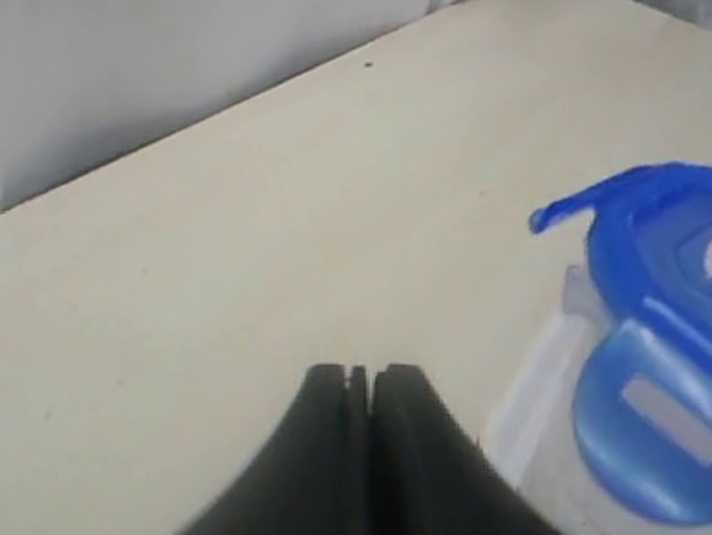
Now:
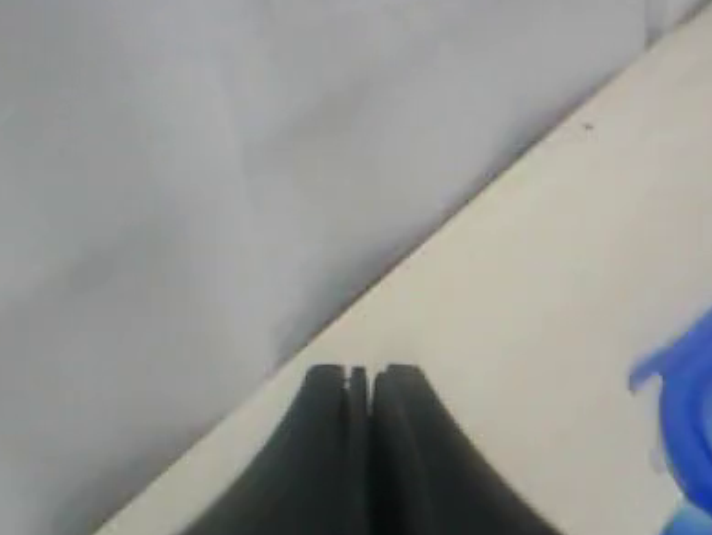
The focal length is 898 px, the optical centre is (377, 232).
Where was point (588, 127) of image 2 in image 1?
[369, 65]
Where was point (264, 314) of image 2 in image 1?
out of view
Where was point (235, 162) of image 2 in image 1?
out of view
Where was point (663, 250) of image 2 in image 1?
[429, 192]
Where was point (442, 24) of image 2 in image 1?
out of view
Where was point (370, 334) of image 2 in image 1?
[116, 204]
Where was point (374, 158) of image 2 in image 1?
[163, 14]
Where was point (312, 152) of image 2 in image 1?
out of view
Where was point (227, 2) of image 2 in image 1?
out of view
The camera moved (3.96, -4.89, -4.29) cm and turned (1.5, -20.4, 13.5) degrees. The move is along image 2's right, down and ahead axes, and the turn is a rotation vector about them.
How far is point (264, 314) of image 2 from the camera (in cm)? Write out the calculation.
Same point in image 1: out of view, so can't triangulate
Depth ≈ 49.6 cm
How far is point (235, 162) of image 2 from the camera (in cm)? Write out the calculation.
Same point in image 1: out of view, so can't triangulate
Depth ≈ 45.1 cm
